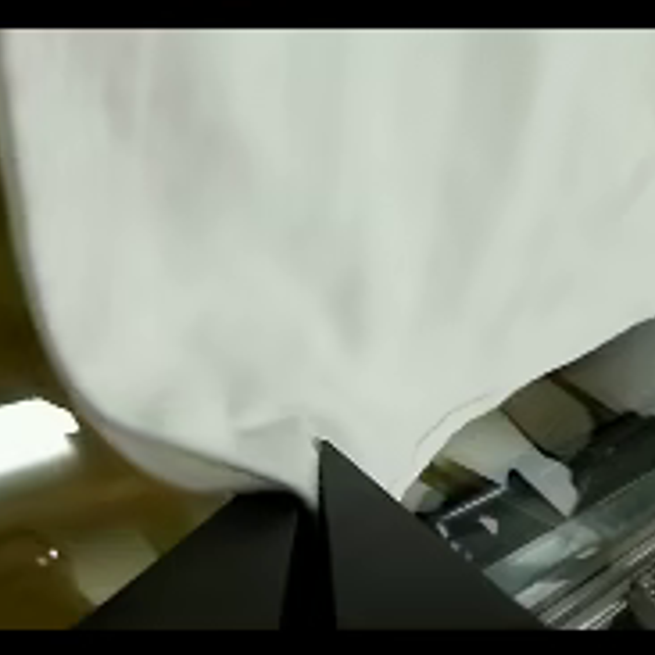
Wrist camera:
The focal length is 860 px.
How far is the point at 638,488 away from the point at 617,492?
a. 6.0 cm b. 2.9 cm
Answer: b.
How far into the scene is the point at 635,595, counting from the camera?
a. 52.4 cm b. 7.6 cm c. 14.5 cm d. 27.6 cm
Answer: a.
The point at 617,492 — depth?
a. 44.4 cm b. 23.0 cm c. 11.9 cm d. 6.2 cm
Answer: a.
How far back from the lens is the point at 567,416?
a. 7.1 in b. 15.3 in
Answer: b.
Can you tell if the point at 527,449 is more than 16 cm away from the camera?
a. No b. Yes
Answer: b.
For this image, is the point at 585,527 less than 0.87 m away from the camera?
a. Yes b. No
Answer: a.
